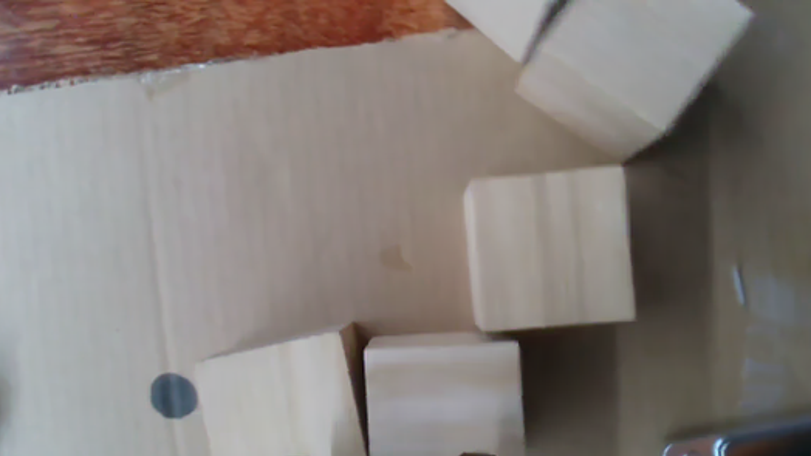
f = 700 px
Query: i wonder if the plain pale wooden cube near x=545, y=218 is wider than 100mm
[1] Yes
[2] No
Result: [2] No
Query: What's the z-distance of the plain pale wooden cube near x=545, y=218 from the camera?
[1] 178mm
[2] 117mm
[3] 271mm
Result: [3] 271mm
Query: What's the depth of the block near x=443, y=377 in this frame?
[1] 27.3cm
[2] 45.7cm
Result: [1] 27.3cm
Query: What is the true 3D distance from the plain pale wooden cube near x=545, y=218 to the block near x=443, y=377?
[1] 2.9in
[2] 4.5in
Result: [1] 2.9in
